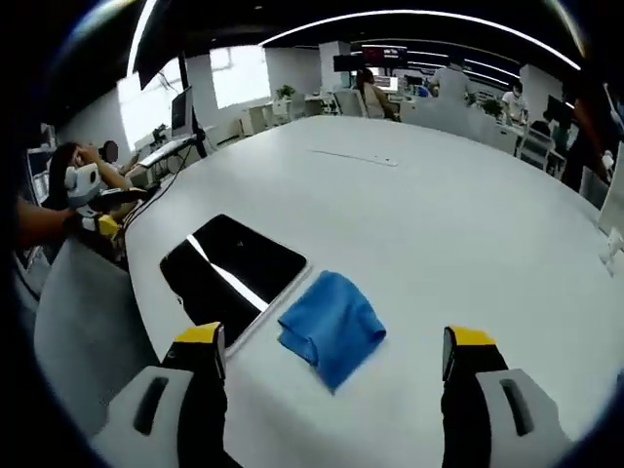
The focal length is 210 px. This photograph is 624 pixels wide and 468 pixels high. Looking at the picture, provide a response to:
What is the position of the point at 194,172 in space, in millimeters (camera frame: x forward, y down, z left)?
(625, -238, 469)

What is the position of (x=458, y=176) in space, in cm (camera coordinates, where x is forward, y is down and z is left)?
(42.5, -15.3, -35.1)

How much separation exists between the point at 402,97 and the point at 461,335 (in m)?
2.948

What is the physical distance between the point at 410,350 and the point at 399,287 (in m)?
0.076

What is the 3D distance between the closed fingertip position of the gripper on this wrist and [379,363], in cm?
7.9

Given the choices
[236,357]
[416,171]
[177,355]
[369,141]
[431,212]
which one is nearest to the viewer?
[177,355]

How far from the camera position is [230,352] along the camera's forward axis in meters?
0.168

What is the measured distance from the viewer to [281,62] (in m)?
3.420

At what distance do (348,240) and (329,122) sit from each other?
88.3 cm

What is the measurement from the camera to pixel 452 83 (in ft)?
4.338

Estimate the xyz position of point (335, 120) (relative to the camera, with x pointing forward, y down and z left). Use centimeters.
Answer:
(98.1, -62.8, -7.7)

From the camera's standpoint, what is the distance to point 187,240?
0.305 meters

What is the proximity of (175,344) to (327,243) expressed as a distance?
0.227 meters

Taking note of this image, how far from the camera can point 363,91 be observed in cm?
175.2

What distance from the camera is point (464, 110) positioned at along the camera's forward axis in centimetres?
71.6

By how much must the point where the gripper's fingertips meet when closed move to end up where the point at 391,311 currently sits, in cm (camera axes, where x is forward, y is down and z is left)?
(6.8, 2.3, -6.2)

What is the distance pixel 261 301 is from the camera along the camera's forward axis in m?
0.211

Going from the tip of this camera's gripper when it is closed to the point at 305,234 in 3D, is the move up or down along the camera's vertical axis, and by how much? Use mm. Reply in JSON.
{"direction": "up", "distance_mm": 58}

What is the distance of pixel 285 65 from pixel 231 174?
490.9 cm

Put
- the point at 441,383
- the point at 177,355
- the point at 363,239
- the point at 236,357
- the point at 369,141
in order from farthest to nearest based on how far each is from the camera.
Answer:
the point at 369,141 → the point at 363,239 → the point at 236,357 → the point at 441,383 → the point at 177,355

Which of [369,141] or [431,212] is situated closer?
[431,212]

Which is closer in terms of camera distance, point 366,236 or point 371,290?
point 371,290

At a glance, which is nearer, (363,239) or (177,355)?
(177,355)

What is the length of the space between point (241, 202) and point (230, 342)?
0.284 meters

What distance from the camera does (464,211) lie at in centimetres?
31.9

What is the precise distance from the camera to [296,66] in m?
3.693

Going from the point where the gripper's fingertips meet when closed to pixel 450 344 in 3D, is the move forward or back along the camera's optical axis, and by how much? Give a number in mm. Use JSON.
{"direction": "back", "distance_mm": 56}
